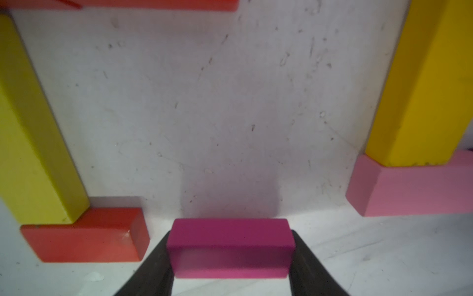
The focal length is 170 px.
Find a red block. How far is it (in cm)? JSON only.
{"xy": [84, 234], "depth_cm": 9.2}
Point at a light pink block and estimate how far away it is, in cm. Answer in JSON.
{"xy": [414, 187], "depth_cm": 8.2}
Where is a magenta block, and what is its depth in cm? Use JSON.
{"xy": [229, 247], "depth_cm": 7.8}
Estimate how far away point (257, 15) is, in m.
0.07
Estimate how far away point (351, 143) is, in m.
0.09
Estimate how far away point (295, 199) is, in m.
0.10
